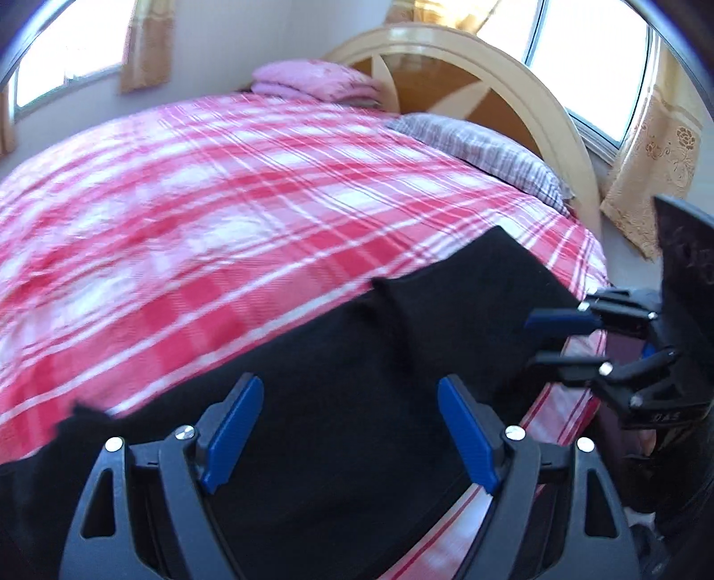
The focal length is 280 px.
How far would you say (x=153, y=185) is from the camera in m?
0.29

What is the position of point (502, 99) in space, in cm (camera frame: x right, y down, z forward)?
(59.5, -79.3, 70.4)

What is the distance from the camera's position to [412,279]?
0.22 meters

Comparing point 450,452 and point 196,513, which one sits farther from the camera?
point 450,452

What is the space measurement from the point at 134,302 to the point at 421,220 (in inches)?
12.63

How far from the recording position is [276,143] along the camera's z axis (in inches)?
17.99

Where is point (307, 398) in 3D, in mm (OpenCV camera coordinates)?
(-24, 55, 151)

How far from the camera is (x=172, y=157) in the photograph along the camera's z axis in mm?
360

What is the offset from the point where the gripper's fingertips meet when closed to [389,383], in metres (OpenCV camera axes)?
(0.026, 0.016, 0.036)

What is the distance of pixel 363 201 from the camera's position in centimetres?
33.8

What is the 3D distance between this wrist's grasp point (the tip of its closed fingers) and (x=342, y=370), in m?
0.04

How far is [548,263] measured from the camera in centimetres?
29.4

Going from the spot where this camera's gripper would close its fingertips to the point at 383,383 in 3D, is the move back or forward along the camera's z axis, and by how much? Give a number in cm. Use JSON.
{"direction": "forward", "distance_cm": 3.5}

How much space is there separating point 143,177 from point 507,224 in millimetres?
574

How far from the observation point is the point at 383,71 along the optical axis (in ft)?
3.29

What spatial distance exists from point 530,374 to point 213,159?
0.49m

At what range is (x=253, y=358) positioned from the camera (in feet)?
0.52

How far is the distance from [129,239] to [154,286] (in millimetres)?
93

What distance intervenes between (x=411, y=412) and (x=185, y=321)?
0.17 meters

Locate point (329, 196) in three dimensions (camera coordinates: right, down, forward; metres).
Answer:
(-0.025, -0.141, 0.336)

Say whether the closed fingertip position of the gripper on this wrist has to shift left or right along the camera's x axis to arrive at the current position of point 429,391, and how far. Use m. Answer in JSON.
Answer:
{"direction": "right", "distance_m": 0.053}

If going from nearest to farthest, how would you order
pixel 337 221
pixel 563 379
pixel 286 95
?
pixel 563 379 → pixel 337 221 → pixel 286 95

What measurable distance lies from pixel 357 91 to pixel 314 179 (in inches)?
37.35

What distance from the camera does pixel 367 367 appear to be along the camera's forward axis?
0.559 feet

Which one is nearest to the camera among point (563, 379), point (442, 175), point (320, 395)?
point (563, 379)

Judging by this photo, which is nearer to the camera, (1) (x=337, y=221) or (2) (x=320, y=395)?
(2) (x=320, y=395)

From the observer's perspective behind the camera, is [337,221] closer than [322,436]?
No
